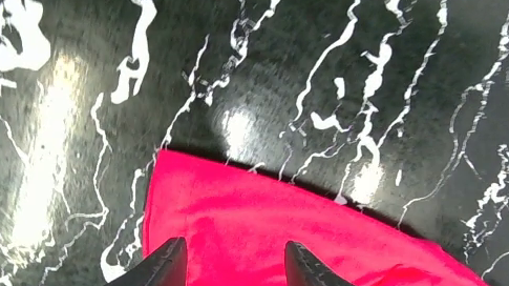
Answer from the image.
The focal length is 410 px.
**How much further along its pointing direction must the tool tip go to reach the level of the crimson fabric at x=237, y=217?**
0.066 m

